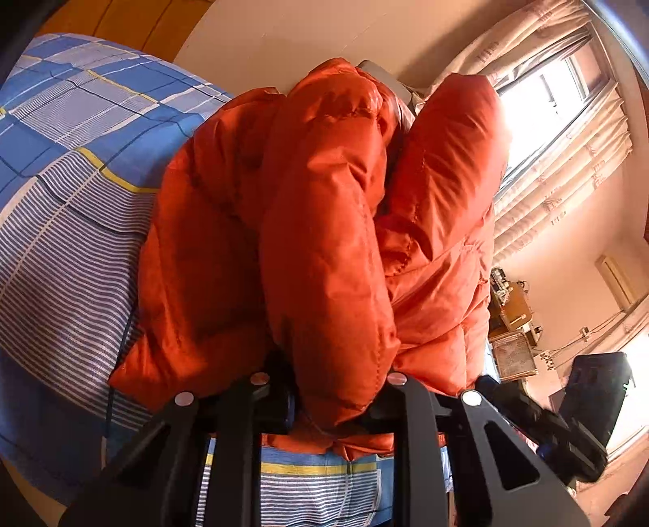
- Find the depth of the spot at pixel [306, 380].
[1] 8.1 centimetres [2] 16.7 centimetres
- [1] 8.1 centimetres
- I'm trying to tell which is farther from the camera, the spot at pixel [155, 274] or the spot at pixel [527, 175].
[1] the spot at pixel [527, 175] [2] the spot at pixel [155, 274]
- [1] the spot at pixel [527, 175]
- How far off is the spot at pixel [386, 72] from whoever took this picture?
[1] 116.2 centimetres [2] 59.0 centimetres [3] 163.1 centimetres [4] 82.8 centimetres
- [4] 82.8 centimetres
